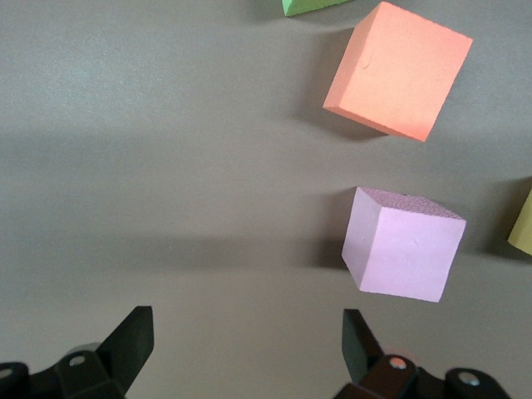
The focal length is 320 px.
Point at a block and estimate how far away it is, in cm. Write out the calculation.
Position in the image: (403, 238)
Endpoints: (347, 234), (453, 257)
Apparent size = √((453 - 347)² + (257 - 234)²) = 108 px
Physical size ≈ 7.9 cm
Distance = focal length · physical size / apparent size = 320 · 7.9 / 108 = 23.4 cm
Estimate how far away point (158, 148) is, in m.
0.26
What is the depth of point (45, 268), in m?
0.28
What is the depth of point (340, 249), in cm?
28.2
